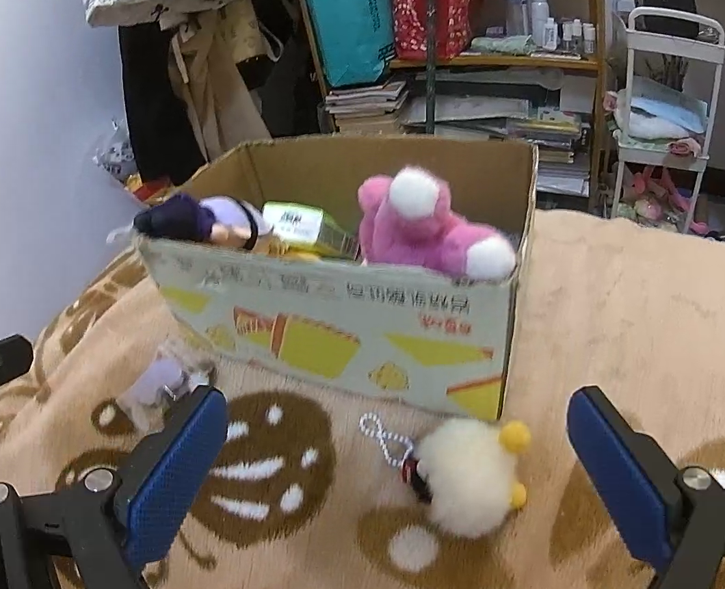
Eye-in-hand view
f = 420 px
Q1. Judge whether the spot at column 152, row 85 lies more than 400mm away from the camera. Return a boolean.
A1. True

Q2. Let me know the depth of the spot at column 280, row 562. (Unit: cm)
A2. 19.8cm.

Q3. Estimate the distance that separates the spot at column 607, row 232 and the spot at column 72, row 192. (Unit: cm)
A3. 126.3cm.

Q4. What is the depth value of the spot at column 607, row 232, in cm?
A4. 33.4cm.

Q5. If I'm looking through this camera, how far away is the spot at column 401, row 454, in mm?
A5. 232mm.

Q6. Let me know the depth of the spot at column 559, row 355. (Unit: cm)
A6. 25.5cm.

